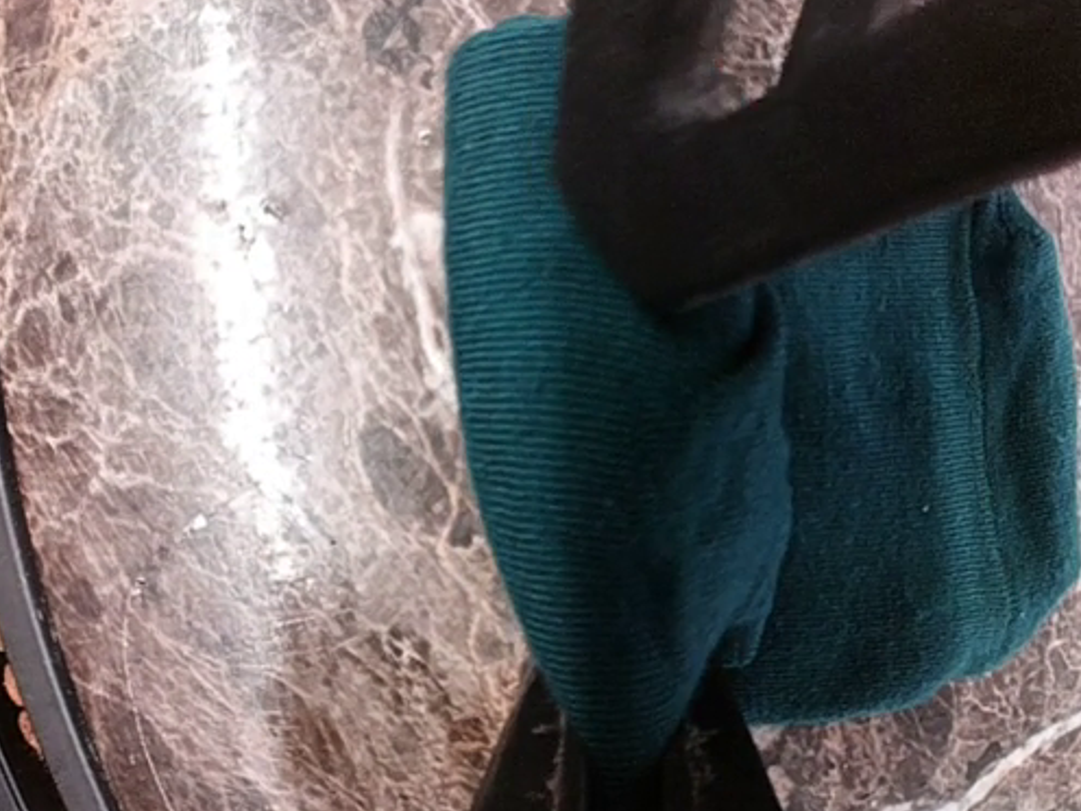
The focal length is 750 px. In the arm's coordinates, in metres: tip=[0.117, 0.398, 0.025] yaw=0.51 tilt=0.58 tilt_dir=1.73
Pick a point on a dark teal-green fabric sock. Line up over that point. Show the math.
Dark teal-green fabric sock: pixel (720, 463)
Going straight down, the gripper lands at: (624, 675)
Offset right in the picture ≈ 0.006 m
Offset up in the picture ≈ 0.025 m
Picture right, in the arm's axes = (cos(yaw), sin(yaw)) = (cos(0.51), sin(0.51)) = (0.873, 0.488)
Picture up, in the arm's axes = (-sin(yaw), cos(yaw)) = (-0.488, 0.873)
Move = offset right × picture right + offset up × picture up = 0.006 × (0.873, 0.488) + 0.025 × (-0.488, 0.873) = (-0.007, 0.025) m
Goal = tip + move = (0.117, 0.398) + (-0.007, 0.025) = (0.110, 0.423) m
Length of the move = √((-0.007)² + 0.025²) = 0.026 m
Lined up already (within 0.02 m)? 0.026 ≥ 0.02, so no
